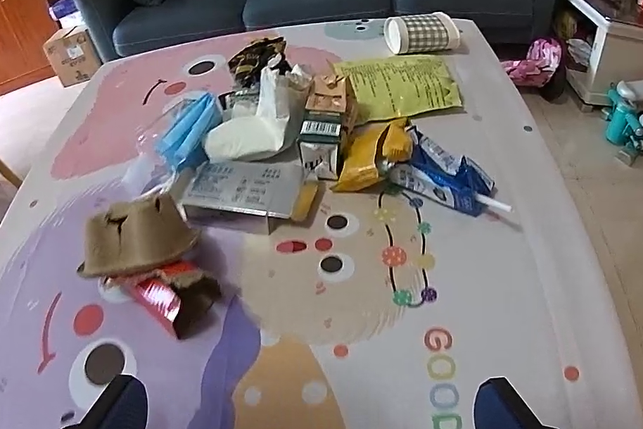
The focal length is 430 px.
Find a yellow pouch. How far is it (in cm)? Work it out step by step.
Position in the image: (372, 147)
Edges: (342, 165), (413, 140)
Size in pixels = √((413 - 342)² + (165 - 140)²) = 75 px
Actual size ≈ 7.4 cm
Distance from the camera = focal length · actual size / size in pixels = 430 · 7.4 / 75 = 42.4 cm
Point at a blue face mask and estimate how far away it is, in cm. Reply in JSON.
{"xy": [186, 129], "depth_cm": 44.6}
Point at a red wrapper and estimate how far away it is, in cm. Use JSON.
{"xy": [168, 302], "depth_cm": 32.6}
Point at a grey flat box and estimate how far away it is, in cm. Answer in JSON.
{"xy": [245, 193], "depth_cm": 40.9}
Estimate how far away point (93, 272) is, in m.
0.32
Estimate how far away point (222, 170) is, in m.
0.43
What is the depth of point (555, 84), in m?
1.55
